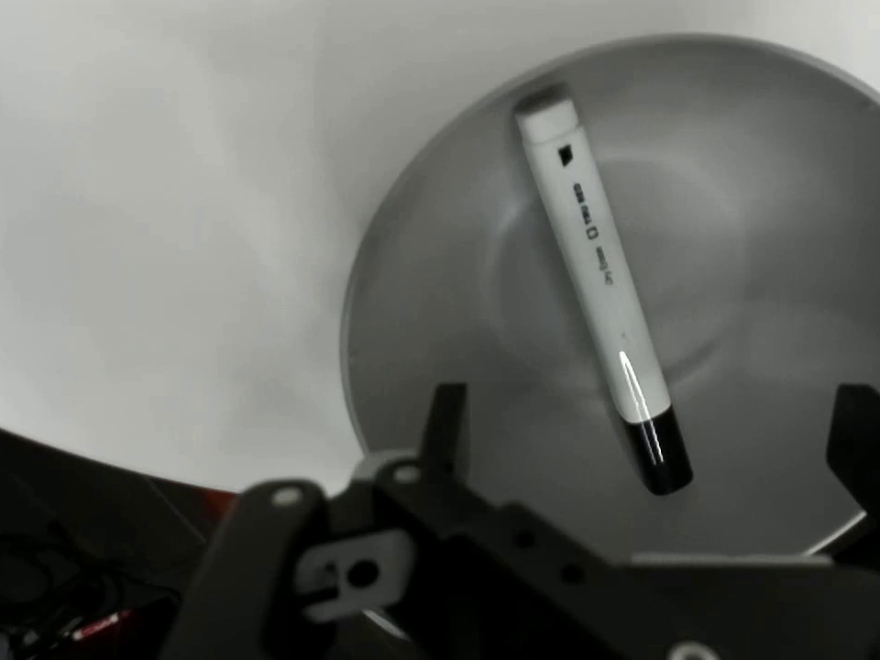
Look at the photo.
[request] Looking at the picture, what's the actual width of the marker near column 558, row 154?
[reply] 1.6 centimeters
